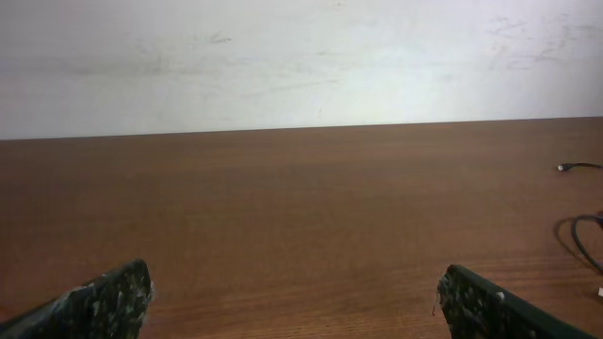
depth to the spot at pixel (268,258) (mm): 326
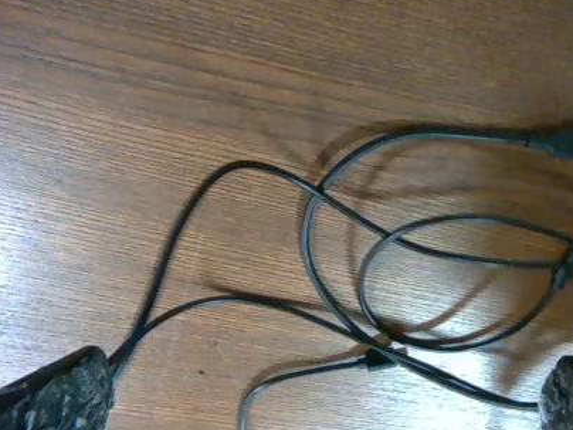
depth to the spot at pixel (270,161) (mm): 209
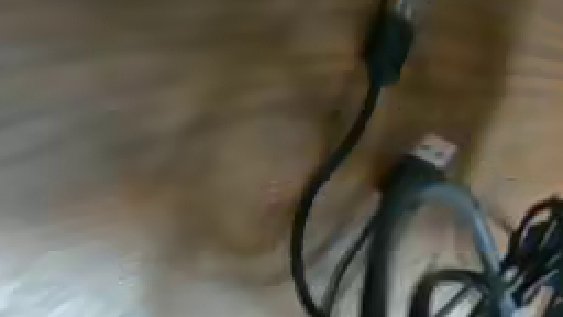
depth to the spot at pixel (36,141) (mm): 132
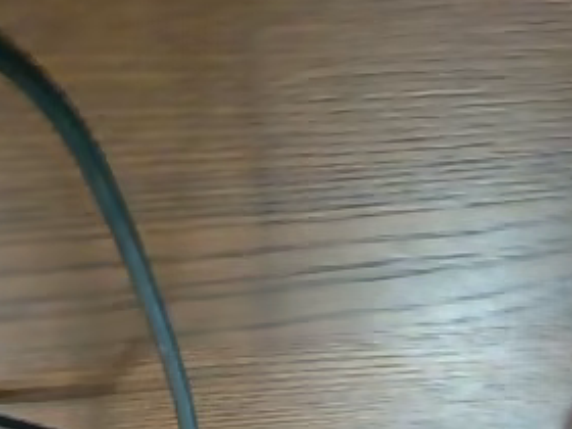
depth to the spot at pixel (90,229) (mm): 140
